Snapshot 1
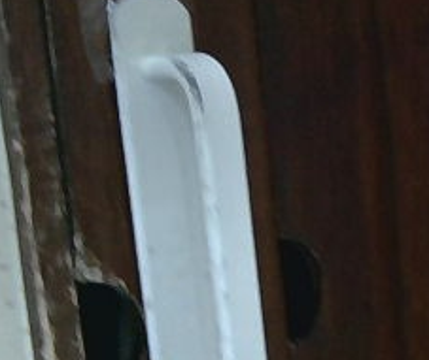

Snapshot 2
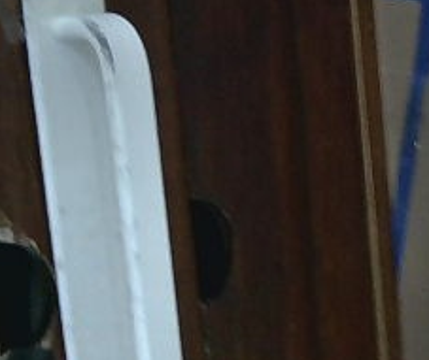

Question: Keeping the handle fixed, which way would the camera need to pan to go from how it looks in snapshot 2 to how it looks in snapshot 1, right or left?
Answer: left

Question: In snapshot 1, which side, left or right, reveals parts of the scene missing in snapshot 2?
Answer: left

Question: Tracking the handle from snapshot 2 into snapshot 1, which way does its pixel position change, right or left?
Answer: right

